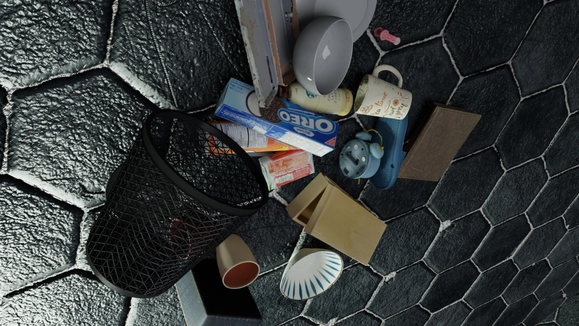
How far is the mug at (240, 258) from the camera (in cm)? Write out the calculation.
Opposite edges: (223, 240), (247, 285)
True size parallel to the image plane ~ 11.6 cm
Apparent size = sqrt((247 - 223)**2 + (285 - 240)**2) = 51 px
Focal length ~ 420 px
Depth = focal length * true size / apparent size = 420 * 11.6 / 51 = 95.5 cm
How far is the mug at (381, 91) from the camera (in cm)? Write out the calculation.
Opposite edges: (355, 96), (412, 96)
True size parallel to the image plane ~ 11.7 cm
Apparent size = 412 - 355 = 57 px
Depth = focal length * true size / apparent size = 420 * 11.7 / 57 = 86.2 cm
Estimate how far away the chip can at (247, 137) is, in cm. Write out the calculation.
Opposite edges: (207, 148), (297, 148)
True size parallel to the image plane ~ 17.3 cm
Apparent size = 297 - 207 = 90 px
Depth = focal length * true size / apparent size = 420 * 17.3 / 90 = 80.7 cm
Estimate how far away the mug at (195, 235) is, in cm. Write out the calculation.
Opposite edges: (169, 227), (221, 227)
True size parallel to the image plane ~ 11.2 cm
Apparent size = 221 - 169 = 52 px
Depth = focal length * true size / apparent size = 420 * 11.2 / 52 = 90.5 cm
